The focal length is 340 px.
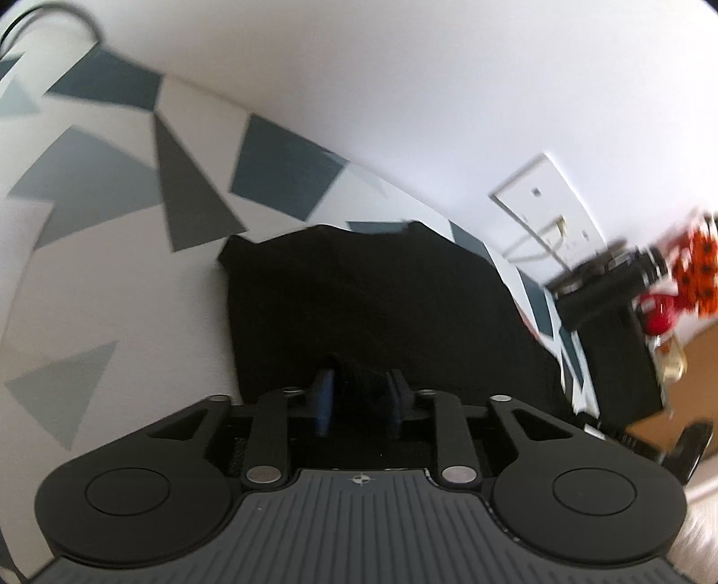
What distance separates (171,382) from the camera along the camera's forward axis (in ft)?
0.430

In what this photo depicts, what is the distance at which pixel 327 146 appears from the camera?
306mm

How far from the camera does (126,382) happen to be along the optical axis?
0.117 m

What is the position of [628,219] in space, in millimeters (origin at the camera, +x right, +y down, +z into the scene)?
(452, -130, 418)

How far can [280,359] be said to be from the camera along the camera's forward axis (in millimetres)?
165

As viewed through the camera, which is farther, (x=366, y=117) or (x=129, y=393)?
(x=366, y=117)

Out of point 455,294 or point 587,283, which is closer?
point 455,294

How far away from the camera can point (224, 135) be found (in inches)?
8.75

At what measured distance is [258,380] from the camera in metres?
0.154

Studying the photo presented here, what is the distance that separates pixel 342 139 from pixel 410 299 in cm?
17.4

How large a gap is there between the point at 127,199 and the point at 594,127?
0.454m

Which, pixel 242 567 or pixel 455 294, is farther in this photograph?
pixel 455 294

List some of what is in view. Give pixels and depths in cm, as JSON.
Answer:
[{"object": "black garment", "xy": [368, 306], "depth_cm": 21.6}, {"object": "white table", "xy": [112, 279], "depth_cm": 13.1}]

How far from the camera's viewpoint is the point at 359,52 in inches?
8.95

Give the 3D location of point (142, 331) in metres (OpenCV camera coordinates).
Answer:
(-0.102, 0.017, 0.132)

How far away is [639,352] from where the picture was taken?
0.480 m

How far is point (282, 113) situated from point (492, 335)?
0.959 ft

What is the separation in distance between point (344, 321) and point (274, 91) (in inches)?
8.43
